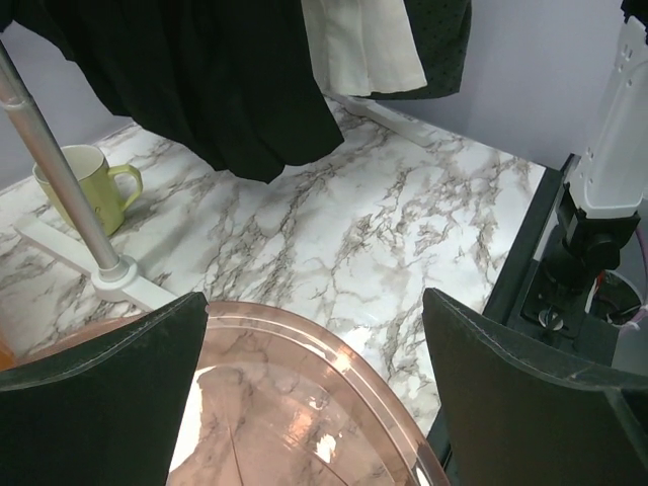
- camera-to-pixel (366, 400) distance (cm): 33.9
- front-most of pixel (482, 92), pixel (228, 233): pixel (228, 233)
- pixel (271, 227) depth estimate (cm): 59.7
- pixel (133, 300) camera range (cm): 49.0
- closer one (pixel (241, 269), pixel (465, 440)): pixel (465, 440)
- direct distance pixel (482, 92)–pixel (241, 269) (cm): 57.2
